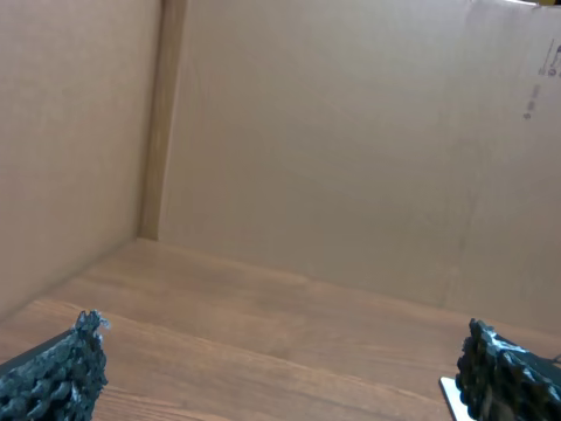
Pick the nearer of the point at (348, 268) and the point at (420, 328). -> The point at (420, 328) is the nearer one.
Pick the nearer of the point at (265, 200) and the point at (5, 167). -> The point at (5, 167) is the nearer one.
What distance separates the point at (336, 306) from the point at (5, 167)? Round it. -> Roughly 72 centimeters in a straight line.
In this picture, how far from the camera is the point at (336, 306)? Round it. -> Its depth is about 91 centimeters.
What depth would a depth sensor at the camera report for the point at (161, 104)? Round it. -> That's 102 centimeters.
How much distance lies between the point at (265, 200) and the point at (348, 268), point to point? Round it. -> Roughly 29 centimeters in a straight line.
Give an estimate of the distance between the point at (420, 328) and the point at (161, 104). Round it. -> I'd say 87 centimeters.
